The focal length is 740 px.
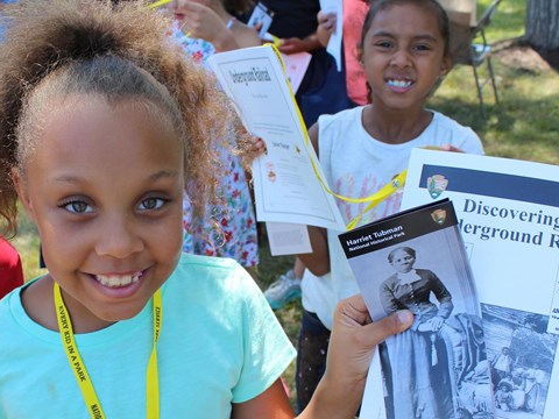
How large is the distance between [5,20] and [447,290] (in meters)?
0.98

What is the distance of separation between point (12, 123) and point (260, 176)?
2.57 ft

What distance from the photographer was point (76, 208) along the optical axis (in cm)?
120

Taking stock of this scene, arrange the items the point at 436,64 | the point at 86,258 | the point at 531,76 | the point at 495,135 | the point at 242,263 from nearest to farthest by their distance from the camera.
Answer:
the point at 86,258 < the point at 436,64 < the point at 242,263 < the point at 495,135 < the point at 531,76

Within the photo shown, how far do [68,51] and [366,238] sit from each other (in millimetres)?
616

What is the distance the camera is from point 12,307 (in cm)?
136

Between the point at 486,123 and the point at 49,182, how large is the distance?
18.1 feet

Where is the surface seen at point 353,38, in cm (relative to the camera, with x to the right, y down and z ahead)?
(35, -80, 344)

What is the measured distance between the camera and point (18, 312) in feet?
4.44

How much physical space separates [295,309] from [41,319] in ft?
8.36

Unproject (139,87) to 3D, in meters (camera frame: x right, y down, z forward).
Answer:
(-0.24, -0.20, 1.25)

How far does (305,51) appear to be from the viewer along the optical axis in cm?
384

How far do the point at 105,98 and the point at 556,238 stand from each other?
0.77 meters

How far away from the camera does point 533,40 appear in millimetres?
7724

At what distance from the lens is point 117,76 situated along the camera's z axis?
1245 mm

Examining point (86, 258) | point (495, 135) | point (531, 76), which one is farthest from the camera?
point (531, 76)

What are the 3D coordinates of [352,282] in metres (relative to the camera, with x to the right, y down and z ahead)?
(0.21, 0.21, 2.11)

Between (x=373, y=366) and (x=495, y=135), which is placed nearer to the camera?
(x=373, y=366)

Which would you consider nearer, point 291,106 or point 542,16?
point 291,106

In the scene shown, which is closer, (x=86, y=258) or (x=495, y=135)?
(x=86, y=258)

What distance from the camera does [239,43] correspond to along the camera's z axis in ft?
9.68

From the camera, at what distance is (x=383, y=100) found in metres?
2.16

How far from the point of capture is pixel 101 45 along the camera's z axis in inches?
52.0
